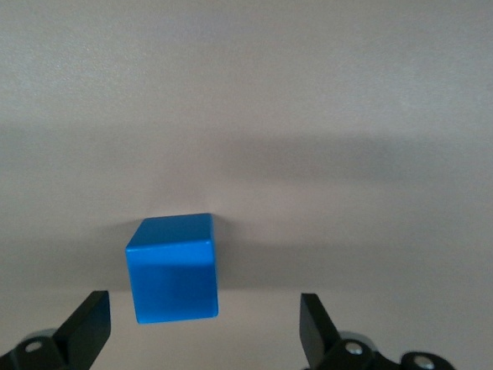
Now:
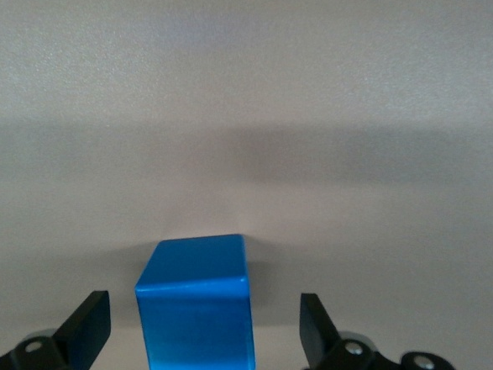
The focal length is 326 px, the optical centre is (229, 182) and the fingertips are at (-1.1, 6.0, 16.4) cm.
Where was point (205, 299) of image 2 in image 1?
[180, 257]
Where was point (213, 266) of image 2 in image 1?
[187, 234]
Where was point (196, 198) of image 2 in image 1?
[174, 184]
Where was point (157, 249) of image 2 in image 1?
[142, 224]
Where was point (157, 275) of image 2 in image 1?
[143, 240]
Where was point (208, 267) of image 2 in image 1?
[183, 235]
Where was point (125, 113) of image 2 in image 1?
[118, 115]
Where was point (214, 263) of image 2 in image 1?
[188, 232]
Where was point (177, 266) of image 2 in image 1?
[158, 235]
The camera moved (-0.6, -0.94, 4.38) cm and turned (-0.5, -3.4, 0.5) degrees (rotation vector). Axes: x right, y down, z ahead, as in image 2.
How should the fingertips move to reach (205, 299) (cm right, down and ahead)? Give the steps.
Match in image 1: (180, 257)
Lens distortion: small
Without the rotation = (180, 257) rotated by (0.5, 3.4, -0.5) degrees = (200, 254)
Parallax in y = 254 − 299 = -45 px
Pixels from centre = 254 − 182 = 72 px
Depth = (focal length × move down − pixels from centre × move ahead) / parallax = (326 × (-0.94) − 72 × 4.38) / (-45) = (-306.44 − 315.36) / (-45) = -621.8 / (-45) = 13.8 cm
Right of the camera = (x − centre x) × depth / focal length = (205 − 229) × 13.8 / 326 = -1.0 cm
Down from the camera = (y − centre y) × depth / focal length = (299 − 182) × 13.8 / 326 = 5.0 cm
Offset = (right, down, depth) − fingertips = (-1.0, 5.0, 13.8) − (-1.1, 6.0, 16.4) = (0.1, -1.0, -2.6) cm
Is that point where the fingertips would close? maybe
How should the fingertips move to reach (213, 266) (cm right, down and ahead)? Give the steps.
Match in image 1: (187, 234)
Lens distortion: small
Without the rotation = (187, 234) rotated by (0.5, 3.4, -0.5) degrees = (207, 231)
Parallax in y = 231 − 266 = -35 px
Pixels from centre = 231 − 182 = 49 px
Depth = (focal length × move down − pixels from centre × move ahead) / parallax = (326 × (-0.94) − 49 × 4.38) / (-35) = (-306.44 − 214.62) / (-35) = -521.06 / (-35) = 14.9 cm
Right of the camera = (x − centre x) × depth / focal length = (213 − 229) × 14.9 / 326 = -0.7 cm
Down from the camera = (y − centre y) × depth / focal length = (266 − 182) × 14.9 / 326 = 3.8 cm
Offset = (right, down, depth) − fingertips = (-0.7, 3.8, 14.9) − (-1.1, 6.0, 16.4) = (0.4, -2.2, -1.5) cm
Is that point where the fingertips would close? no
